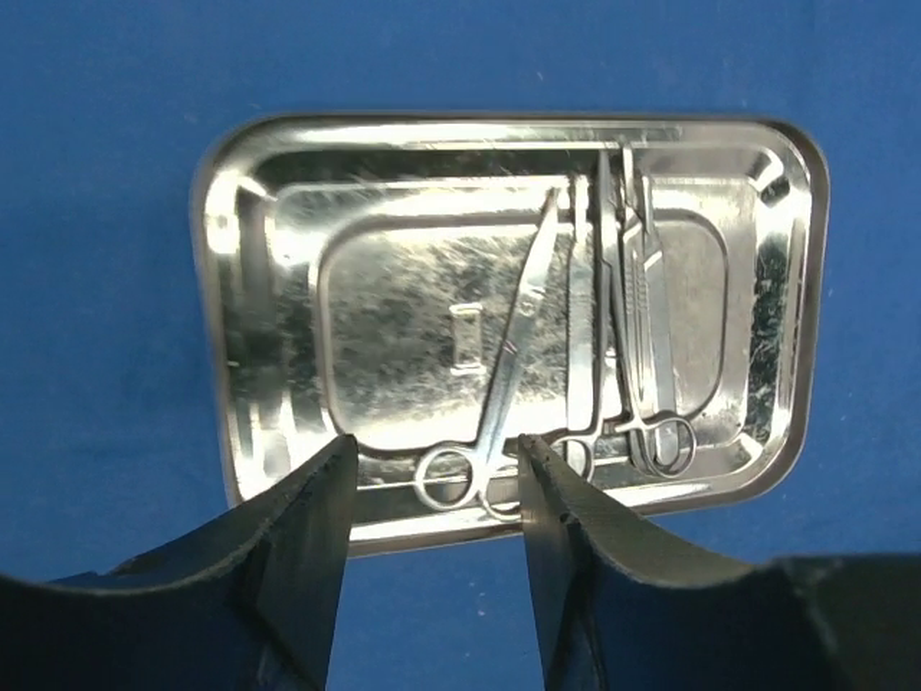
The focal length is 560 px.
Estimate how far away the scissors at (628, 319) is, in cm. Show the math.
Physical span ≈ 13.1 cm
Edges: (597, 187), (665, 477)
Span in the image = √((665 - 597)² + (477 - 187)²) = 298 px
Depth = focal length × physical span / span in the image = 560 × 13.1 / 298 = 24.6 cm
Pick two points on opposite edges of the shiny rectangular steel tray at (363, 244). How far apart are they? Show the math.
Physical span ≈ 25.3 cm
Edges: (212, 334), (815, 334)
Span in the image = 815 - 212 = 603 px
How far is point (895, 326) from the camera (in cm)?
26.2
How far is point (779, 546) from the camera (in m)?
0.273
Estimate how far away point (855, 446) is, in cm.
27.1
